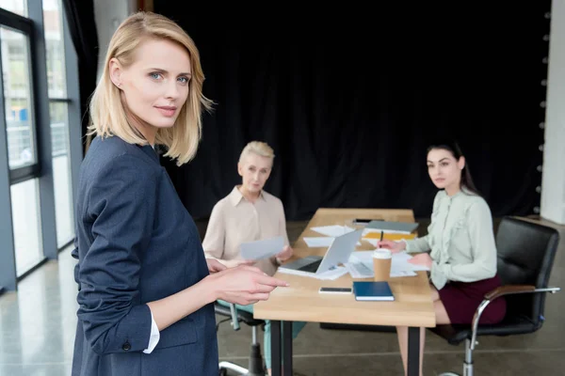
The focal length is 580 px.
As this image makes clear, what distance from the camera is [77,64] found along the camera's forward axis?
5422 millimetres

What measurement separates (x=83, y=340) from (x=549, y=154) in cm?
718

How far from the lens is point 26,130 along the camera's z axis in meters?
5.11

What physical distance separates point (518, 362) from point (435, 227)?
98cm

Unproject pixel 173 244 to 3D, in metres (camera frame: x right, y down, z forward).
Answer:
(-0.20, 0.10, 1.05)

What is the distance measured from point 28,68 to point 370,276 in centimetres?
388

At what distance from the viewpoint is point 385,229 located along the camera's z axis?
11.1ft

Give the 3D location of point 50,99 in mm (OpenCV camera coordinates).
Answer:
(-2183, -837, 5422)

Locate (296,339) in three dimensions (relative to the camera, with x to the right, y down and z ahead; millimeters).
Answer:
(85, 949, 3598)

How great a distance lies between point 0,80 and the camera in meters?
4.12

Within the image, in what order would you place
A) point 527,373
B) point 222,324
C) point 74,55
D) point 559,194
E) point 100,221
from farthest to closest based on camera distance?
point 559,194 > point 74,55 > point 222,324 > point 527,373 > point 100,221

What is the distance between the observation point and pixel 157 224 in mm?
1040

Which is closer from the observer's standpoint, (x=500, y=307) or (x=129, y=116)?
(x=129, y=116)

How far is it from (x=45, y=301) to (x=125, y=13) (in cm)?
336

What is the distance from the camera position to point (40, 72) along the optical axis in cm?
505

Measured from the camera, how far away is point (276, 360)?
2.17m

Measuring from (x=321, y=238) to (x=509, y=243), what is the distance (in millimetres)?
977

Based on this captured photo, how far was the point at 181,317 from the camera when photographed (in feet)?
3.45

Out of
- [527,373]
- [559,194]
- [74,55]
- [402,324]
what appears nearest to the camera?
[402,324]

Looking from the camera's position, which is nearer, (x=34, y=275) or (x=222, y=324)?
(x=222, y=324)

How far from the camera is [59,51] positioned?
5895 millimetres

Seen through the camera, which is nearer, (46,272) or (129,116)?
(129,116)

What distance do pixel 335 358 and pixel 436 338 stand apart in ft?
2.31
